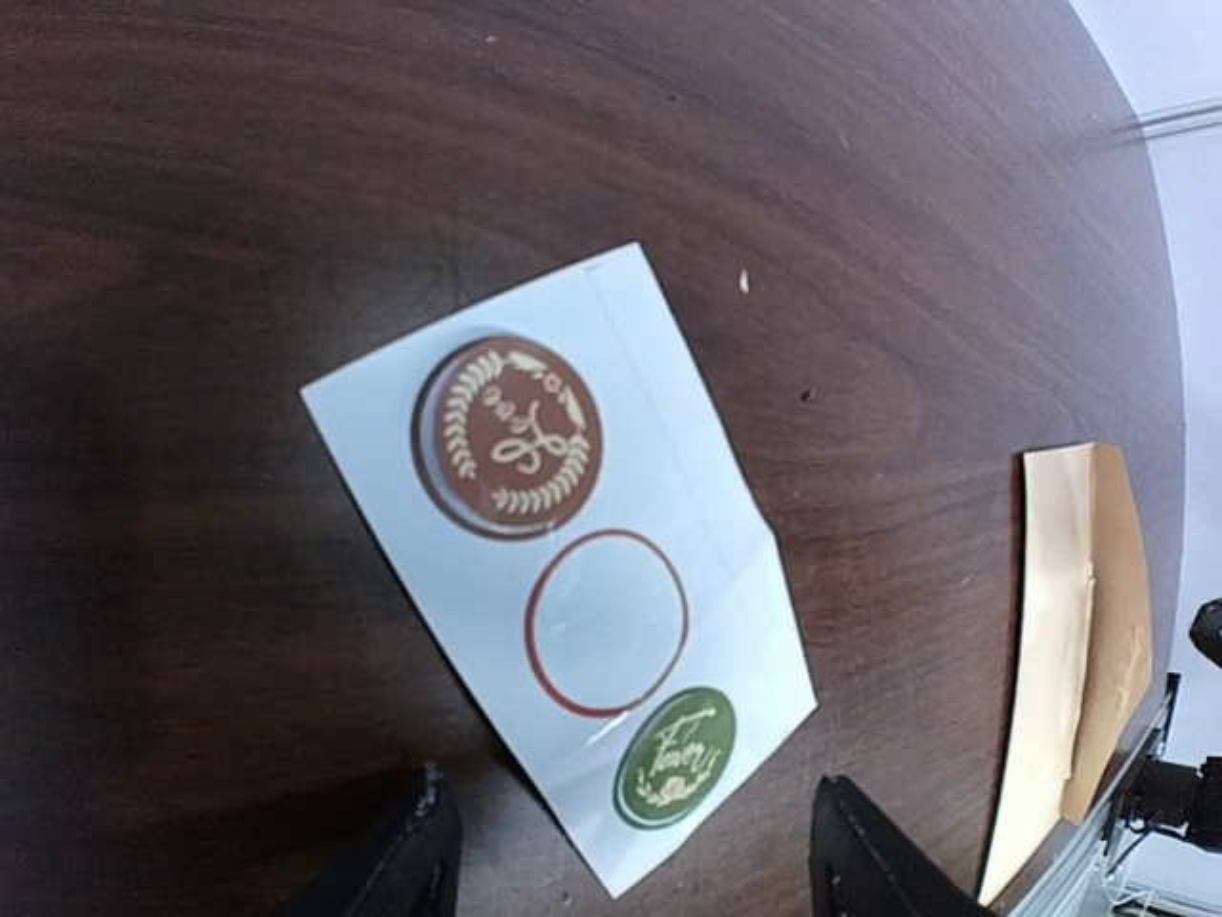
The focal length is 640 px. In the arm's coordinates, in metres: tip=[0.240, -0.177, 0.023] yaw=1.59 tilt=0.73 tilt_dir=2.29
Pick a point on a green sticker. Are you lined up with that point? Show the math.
Green sticker: pixel (674, 759)
Where the gripper would land if lowered vertically: (578, 773)
Gap right in the picture ~ 0.023 m
Gap up in the picture ~ -0.003 m
Picture right, in the arm's axes = (cos(yaw), sin(yaw)) = (cos(1.59), sin(1.59)) = (-0.019, 1.000)
Picture up, in the arm's axes = (-sin(yaw), cos(yaw)) = (-1.000, -0.019)
Move = gap right * picture right + gap up * picture up = 0.023 * (-0.019, 1.000) + (-0.003) * (-1.000, -0.019) = (0.003, 0.023) m
New position = tip + move = (0.240, -0.177) + (0.003, 0.023) = (0.243, -0.154) m
Distance to move = sqrt(0.003**2 + 0.023**2) = 0.023 m
Lined up (within 0.02 m)? 0.023 >= 0.02, so no
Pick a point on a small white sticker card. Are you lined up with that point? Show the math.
Small white sticker card: pixel (573, 575)
Where the gripper would land if lowered vertically: (578, 773)
Gap right in the picture ~ -0.001 m
Gap up in the picture ~ 0.036 m
Picture right, in the arm's axes = (cos(yaw), sin(yaw)) = (cos(1.59), sin(1.59)) = (-0.019, 1.000)
Picture up, in the arm's axes = (-sin(yaw), cos(yaw)) = (-1.000, -0.019)
Move = gap right * picture right + gap up * picture up = -0.001 * (-0.019, 1.000) + 0.036 * (-1.000, -0.019) = (-0.036, -0.002) m
New position = tip + move = (0.240, -0.177) + (-0.036, -0.002) = (0.204, -0.179) m
Distance to move = sqrt((-0.036)**2 + (-0.002)**2) = 0.036 m
Lined up (within 0.02 m)? 0.036 >= 0.02, so no
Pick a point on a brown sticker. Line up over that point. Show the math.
Brown sticker: pixel (506, 434)
Where the gripper would land if lowered vertically: (578, 773)
Gap right in the picture ~ -0.014 m
Gap up in the picture ~ 0.059 m
Picture right, in the arm's axes = (cos(yaw), sin(yaw)) = (cos(1.59), sin(1.59)) = (-0.019, 1.000)
Picture up, in the arm's axes = (-sin(yaw), cos(yaw)) = (-1.000, -0.019)
Move = gap right * picture right + gap up * picture up = -0.014 * (-0.019, 1.000) + 0.059 * (-1.000, -0.019) = (-0.059, -0.015) m
New position = tip + move = (0.240, -0.177) + (-0.059, -0.015) = (0.181, -0.192) m
Distance to move = sqrt((-0.059)**2 + (-0.015)**2) = 0.061 m
Lined up already (within 0.02 m)? 0.061 >= 0.02, so no
